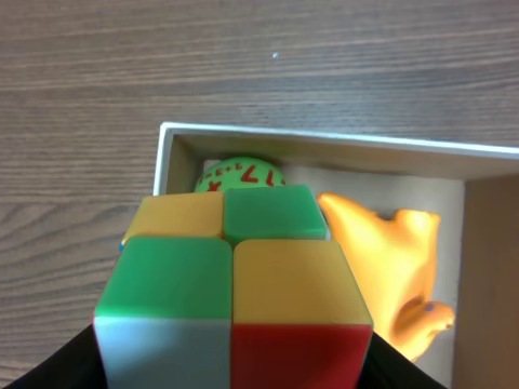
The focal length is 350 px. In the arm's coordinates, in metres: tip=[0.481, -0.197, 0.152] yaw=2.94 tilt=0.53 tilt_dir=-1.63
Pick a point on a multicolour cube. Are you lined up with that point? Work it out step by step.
Multicolour cube: pixel (231, 311)
Going straight down, the gripper lands at: (231, 319)
Gap right in the image ≈ 0.003 m
Gap up in the image ≈ 0.010 m
Image right, in the arm's axes = (cos(yaw), sin(yaw)) = (cos(2.94), sin(2.94)) = (-0.980, 0.200)
Image up, in the arm's axes = (-sin(yaw), cos(yaw)) = (-0.200, -0.980)
Move = gap right · image right + gap up · image up = 0.003 · (-0.980, 0.200) + 0.010 · (-0.200, -0.980) = (-0.005, -0.009) m
New position = tip + move = (0.481, -0.197) + (-0.005, -0.009) = (0.476, -0.206) m
Length of the move = √((-0.005)² + (-0.009)²) = 0.010 m
Lined up (within 0.02 m)? 0.010 < 0.02, so yes
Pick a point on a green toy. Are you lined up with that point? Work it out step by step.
Green toy: pixel (241, 172)
Going straight down, the gripper lands at: (231, 319)
Gap right in the image ≈ -0.004 m
Gap up in the image ≈ 0.053 m
Image right, in the arm's axes = (cos(yaw), sin(yaw)) = (cos(2.94), sin(2.94)) = (-0.980, 0.200)
Image up, in the arm's axes = (-sin(yaw), cos(yaw)) = (-0.200, -0.980)
Move = gap right · image right + gap up · image up = -0.004 · (-0.980, 0.200) + 0.053 · (-0.200, -0.980) = (-0.007, -0.053) m
New position = tip + move = (0.481, -0.197) + (-0.007, -0.053) = (0.474, -0.250) m
Length of the move = √((-0.007)² + (-0.053)²) = 0.053 m
Lined up (within 0.02 m)? 0.053 ≥ 0.02, so no
